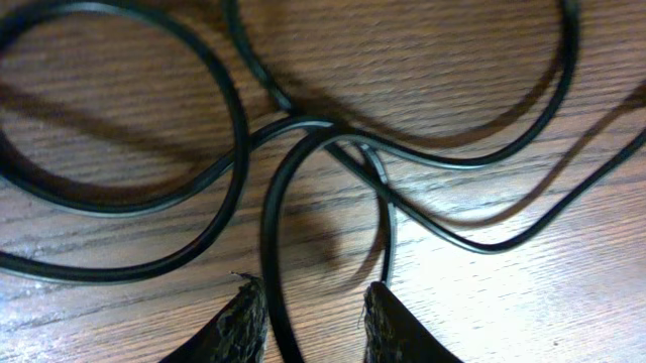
[INFO] farther from camera (the point at (617, 282) vs the point at (385, 57)): the point at (617, 282)
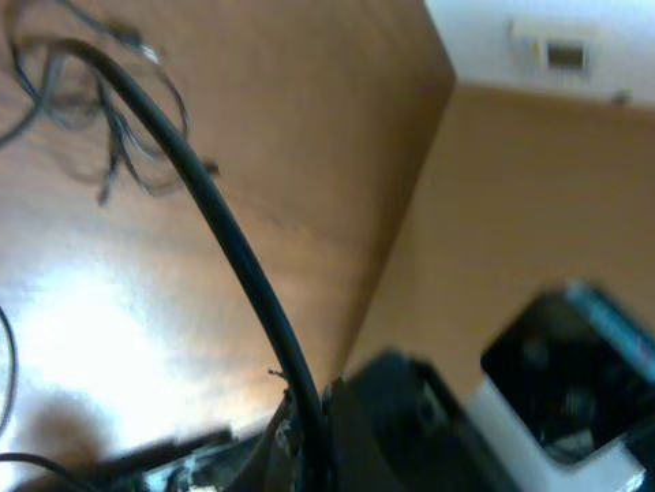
[INFO] farther from camera (the point at (622, 268) vs the point at (41, 172)): the point at (622, 268)
